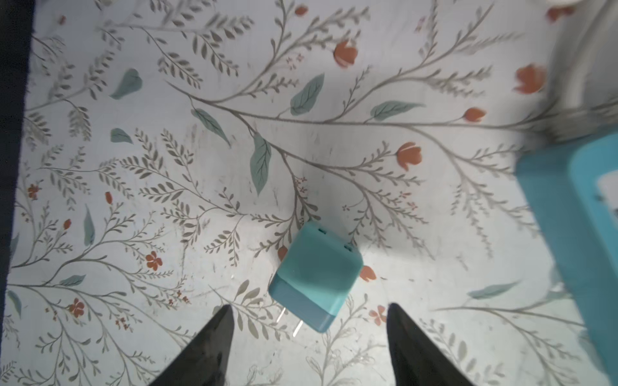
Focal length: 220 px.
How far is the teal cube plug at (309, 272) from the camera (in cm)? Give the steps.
Actual size ≈ 4.0 cm
Edge pixels: (284, 258), (348, 294)
Size in pixels = √((348 - 284)² + (294 - 258)²) = 73 px
Depth = focal length × actual size / size in pixels = 220 × 4.0 / 73 = 12.1 cm
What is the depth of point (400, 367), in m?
0.081
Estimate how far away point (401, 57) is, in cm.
13.6
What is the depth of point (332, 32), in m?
0.144
